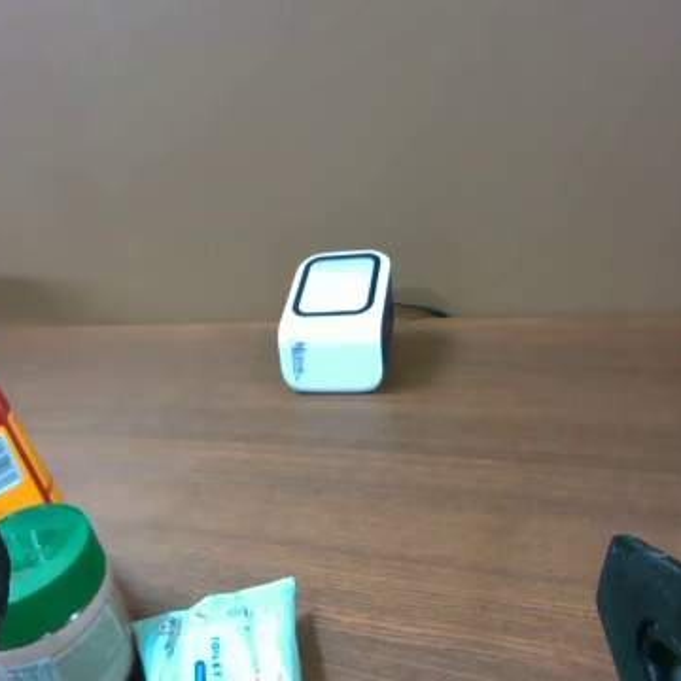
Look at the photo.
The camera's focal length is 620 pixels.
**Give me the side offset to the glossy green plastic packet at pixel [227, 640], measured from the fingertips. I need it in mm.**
My estimate is 35 mm to the left.

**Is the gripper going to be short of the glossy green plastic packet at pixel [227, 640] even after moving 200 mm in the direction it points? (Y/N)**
N.

